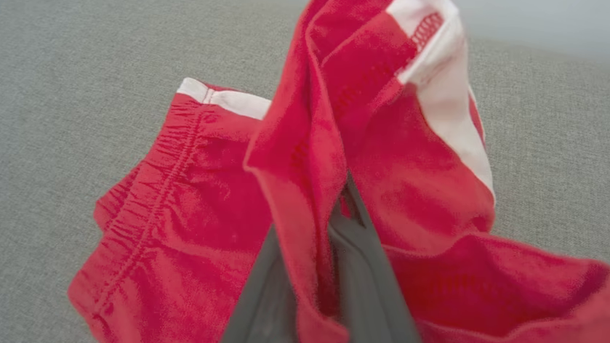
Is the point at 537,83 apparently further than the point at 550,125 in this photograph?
Yes

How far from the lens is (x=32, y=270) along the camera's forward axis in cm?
19.7

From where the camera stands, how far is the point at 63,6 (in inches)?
12.92

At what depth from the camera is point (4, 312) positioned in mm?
189

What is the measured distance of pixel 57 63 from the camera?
0.28 metres

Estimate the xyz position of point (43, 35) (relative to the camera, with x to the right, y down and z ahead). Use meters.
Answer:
(-0.216, -0.112, 0.302)

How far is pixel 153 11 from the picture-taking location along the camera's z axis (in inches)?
12.27

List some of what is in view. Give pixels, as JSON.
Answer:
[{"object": "red cloth", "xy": [188, 224]}]

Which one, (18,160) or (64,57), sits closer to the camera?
(18,160)

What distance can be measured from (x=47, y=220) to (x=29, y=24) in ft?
0.69

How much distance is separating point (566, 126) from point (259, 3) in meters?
0.26

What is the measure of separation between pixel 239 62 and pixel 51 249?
0.16 metres

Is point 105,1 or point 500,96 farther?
point 105,1

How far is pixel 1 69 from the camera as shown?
0.28 meters

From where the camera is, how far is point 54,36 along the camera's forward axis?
11.84 inches

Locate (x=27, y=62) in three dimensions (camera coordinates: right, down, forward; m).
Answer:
(-0.214, -0.084, 0.284)

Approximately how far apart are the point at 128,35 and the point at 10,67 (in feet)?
0.30

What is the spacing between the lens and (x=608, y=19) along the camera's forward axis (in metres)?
0.32
